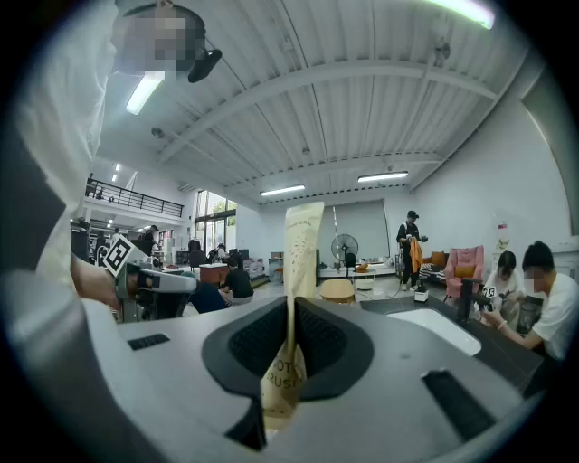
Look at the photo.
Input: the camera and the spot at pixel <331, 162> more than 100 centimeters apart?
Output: Yes.
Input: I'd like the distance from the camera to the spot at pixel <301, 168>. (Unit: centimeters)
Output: About 295.1 centimeters.
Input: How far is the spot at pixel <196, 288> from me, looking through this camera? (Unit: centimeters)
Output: About 17.6 centimeters.
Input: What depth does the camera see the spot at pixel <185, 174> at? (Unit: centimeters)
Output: About 251.4 centimeters.
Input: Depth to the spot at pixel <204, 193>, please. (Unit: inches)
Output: About 218.9 inches.
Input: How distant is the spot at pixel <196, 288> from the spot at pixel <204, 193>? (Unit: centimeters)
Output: About 676.6 centimeters.
